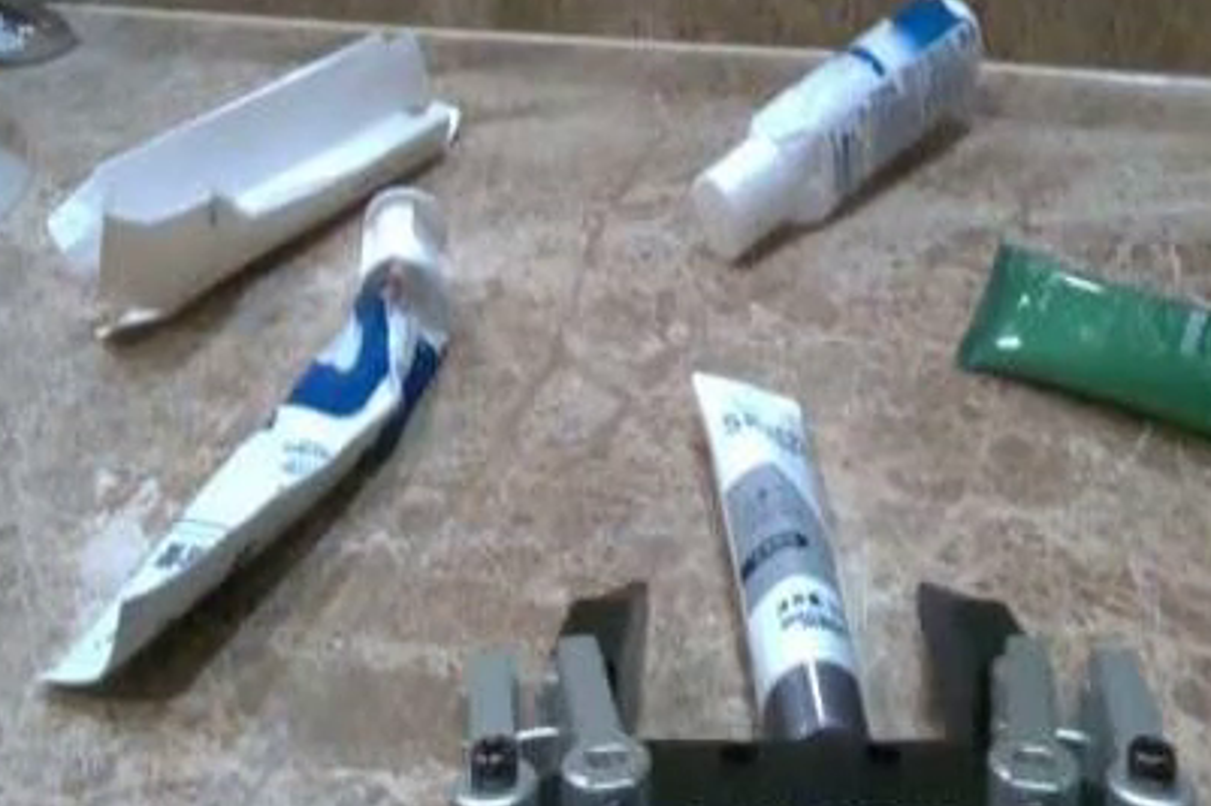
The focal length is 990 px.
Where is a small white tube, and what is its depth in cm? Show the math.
Pixel: (768, 526)
Opposite edges: (732, 562), (830, 544)
Size in the image = √((830 − 732)² + (562 − 544)²) = 100 px
Actual size ≈ 2.3 cm
Depth = focal length × actual size / size in the image = 990 × 2.3 / 100 = 22.8 cm
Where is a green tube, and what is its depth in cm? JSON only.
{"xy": [1143, 357], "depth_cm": 27.0}
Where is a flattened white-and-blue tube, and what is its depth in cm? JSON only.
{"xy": [276, 460], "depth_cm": 27.9}
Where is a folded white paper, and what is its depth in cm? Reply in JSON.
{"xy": [249, 173], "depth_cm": 38.0}
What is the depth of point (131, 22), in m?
0.641
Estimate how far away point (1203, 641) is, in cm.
22.2
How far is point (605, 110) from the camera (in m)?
0.469
